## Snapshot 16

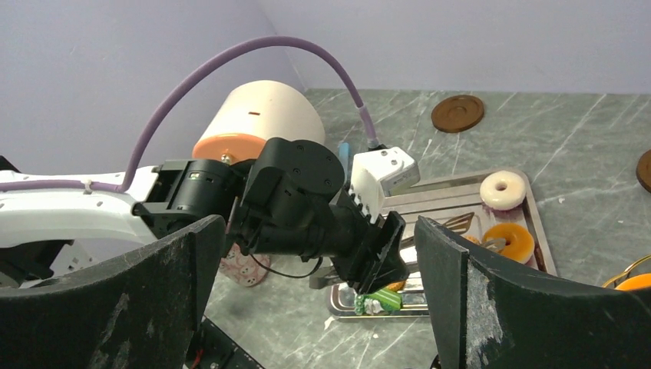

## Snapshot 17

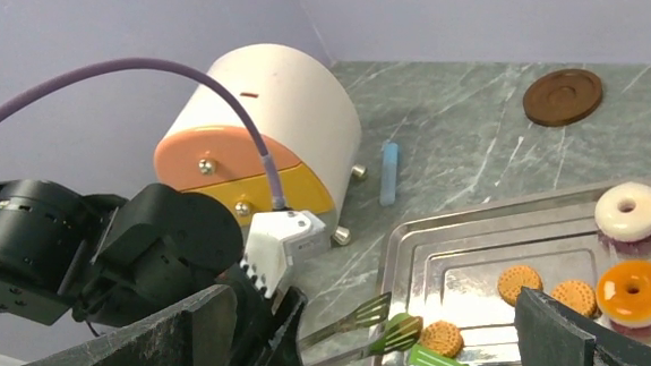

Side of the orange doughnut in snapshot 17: right.
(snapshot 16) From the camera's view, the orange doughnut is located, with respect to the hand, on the right.
